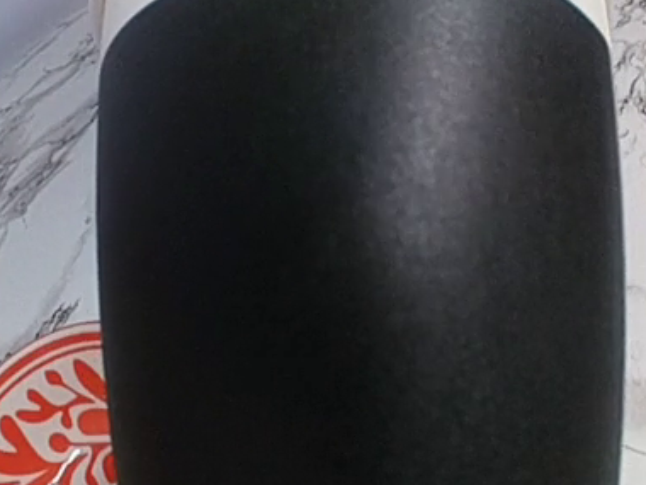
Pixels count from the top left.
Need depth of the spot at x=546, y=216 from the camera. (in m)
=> 0.055
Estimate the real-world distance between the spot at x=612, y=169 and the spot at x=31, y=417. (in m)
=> 0.193
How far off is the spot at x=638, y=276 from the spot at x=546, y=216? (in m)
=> 0.178
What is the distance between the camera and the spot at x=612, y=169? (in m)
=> 0.065
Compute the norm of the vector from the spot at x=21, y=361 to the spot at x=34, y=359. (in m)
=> 0.005
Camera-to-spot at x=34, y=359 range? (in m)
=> 0.175
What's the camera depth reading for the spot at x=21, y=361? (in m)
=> 0.174
